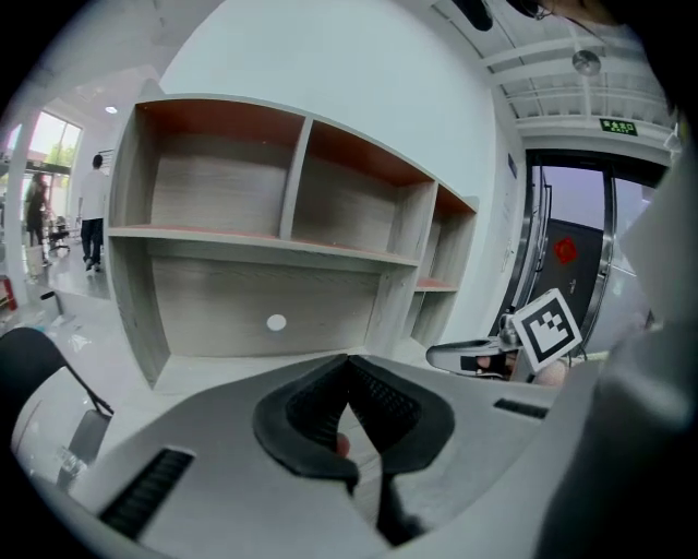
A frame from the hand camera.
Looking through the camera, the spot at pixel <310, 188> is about 13.7 inches away.
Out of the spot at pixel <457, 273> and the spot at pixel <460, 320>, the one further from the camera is the spot at pixel <460, 320>.
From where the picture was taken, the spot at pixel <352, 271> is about 18.2 inches away.
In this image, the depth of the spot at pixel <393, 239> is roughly 18.3 inches.
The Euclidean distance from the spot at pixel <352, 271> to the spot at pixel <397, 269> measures 4.9 inches.
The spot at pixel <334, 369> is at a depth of 3.3 inches.
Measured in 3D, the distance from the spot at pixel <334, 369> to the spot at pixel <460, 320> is 45.3 inches.
